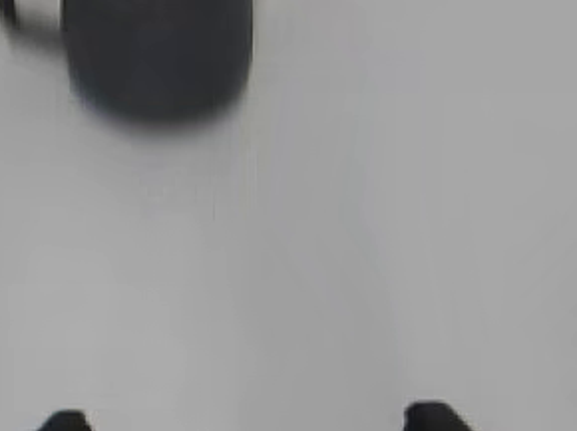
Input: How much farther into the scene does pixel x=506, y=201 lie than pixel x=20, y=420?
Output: Along the optical axis, pixel x=506, y=201 is offset behind pixel x=20, y=420 by 8.7 cm.
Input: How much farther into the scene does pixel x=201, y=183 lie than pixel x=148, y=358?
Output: Along the optical axis, pixel x=201, y=183 is offset behind pixel x=148, y=358 by 6.6 cm.
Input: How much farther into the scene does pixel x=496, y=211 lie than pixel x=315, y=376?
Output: Along the optical axis, pixel x=496, y=211 is offset behind pixel x=315, y=376 by 6.5 cm.
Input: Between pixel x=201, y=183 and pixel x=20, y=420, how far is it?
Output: Straight-line distance, pixel x=20, y=420 to pixel x=201, y=183: 13.9 cm.
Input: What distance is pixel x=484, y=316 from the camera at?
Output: The z-distance from the camera to pixel x=484, y=316 is 39.2 cm.
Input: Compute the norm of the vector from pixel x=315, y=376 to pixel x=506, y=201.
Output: Pixel x=315, y=376 and pixel x=506, y=201 are 13.0 cm apart.
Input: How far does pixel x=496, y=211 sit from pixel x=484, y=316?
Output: Taking depth into account, pixel x=484, y=316 and pixel x=496, y=211 are 6.2 cm apart.
